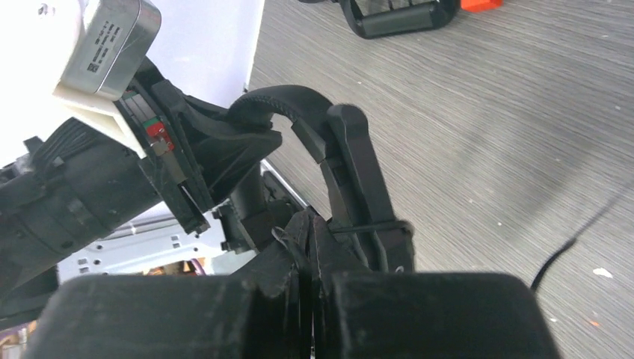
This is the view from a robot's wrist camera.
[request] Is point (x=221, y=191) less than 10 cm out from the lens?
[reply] no
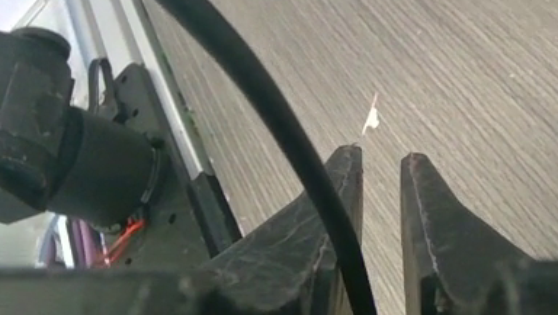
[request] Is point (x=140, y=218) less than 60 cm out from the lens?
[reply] yes
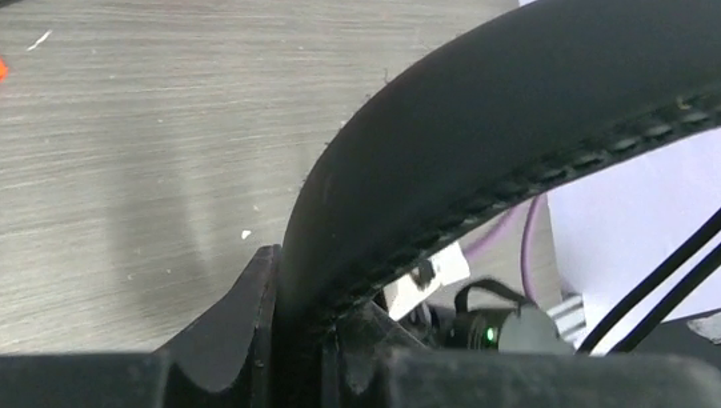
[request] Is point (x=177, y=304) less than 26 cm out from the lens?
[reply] no
